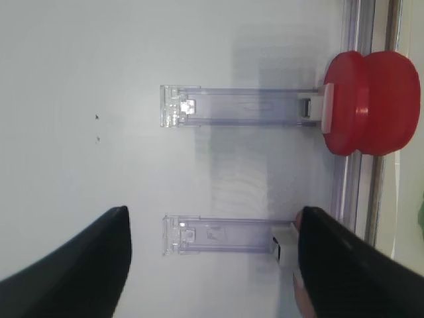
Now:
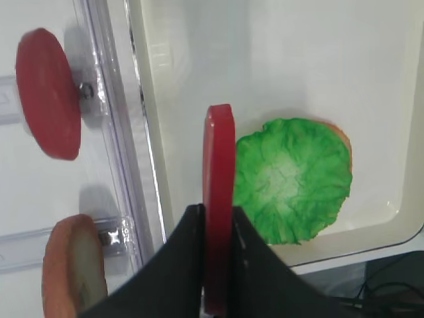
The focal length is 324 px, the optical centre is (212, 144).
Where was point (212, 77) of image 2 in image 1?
out of view
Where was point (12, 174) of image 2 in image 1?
[257, 166]
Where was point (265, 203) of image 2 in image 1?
out of view
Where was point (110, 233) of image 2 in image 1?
hidden
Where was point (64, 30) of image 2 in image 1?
[329, 60]
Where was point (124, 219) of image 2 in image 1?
hidden
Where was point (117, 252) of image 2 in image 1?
hidden
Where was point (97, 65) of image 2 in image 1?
hidden
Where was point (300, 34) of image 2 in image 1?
out of view
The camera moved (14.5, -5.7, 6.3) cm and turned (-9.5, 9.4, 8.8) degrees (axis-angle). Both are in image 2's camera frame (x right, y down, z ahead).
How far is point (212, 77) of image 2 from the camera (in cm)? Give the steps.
In image 1: out of view, so can't triangulate
Estimated depth ≈ 25.8 cm
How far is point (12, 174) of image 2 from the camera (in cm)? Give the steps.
In image 1: (257, 166)
Lens distortion: small
With the camera's turn undone = (257, 166) rotated by (9.5, -9.4, -8.8) degrees = (202, 109)
Shift in x = 202 - 12 = 190 px
Pixels from centre = 202 - 212 = -10 px
Depth = (focal length × move right - pixels from centre × move ahead) / shift = (324 × 14.5 - (-10) × 6.3) / 190 = (4698 - (-63)) / 190 = 4761 / 190 = 25.1 cm
